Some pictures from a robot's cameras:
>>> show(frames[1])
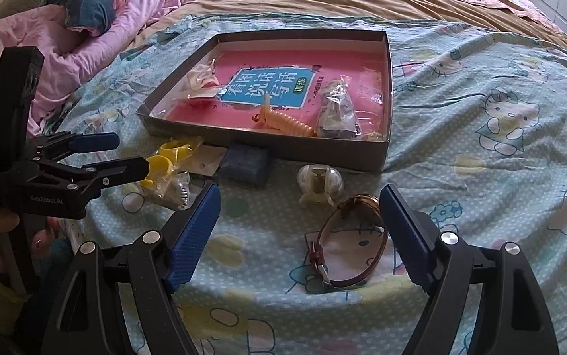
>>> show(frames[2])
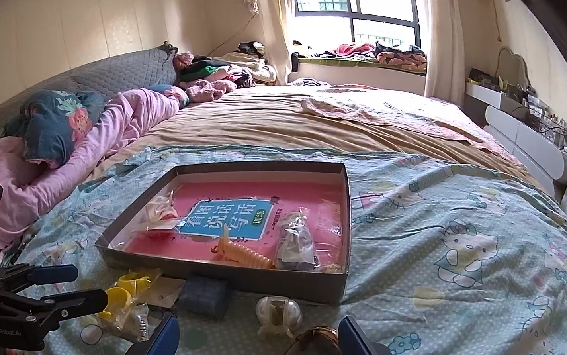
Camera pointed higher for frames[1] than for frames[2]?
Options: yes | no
no

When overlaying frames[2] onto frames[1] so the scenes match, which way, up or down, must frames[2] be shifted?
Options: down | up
up

